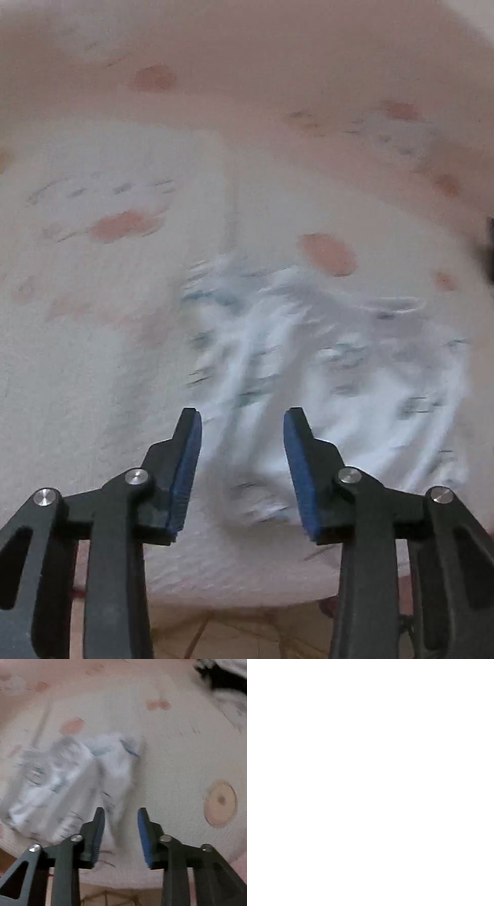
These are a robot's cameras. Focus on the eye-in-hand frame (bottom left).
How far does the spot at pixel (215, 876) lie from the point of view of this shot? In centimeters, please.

I'd say 4.5 cm.

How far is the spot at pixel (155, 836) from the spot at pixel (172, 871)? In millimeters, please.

Close to 30 mm.

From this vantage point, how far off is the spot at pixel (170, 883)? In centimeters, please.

Its depth is about 4.6 cm.

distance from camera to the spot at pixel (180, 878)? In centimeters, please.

I'd say 4.7 cm.

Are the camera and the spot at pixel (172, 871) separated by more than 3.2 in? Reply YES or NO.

NO

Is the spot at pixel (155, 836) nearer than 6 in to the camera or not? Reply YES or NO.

YES

